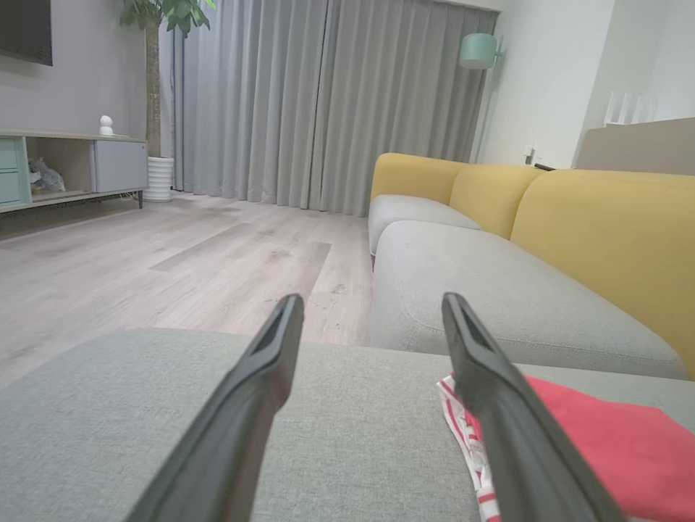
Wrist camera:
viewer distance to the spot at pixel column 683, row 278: 68.7 cm.
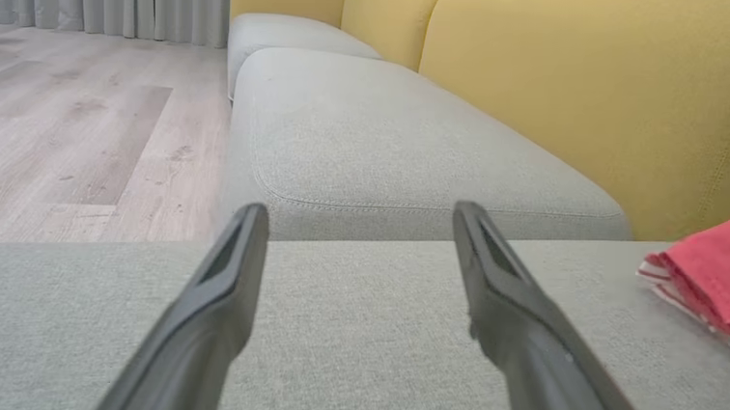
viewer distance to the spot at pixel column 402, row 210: 56.3 cm.
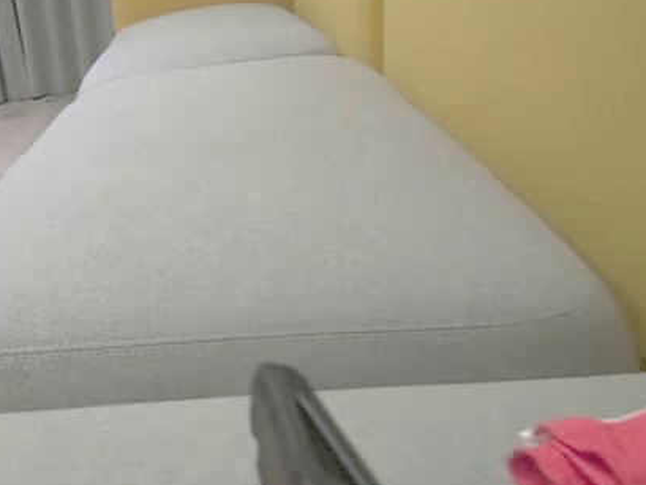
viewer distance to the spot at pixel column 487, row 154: 96.4 cm.
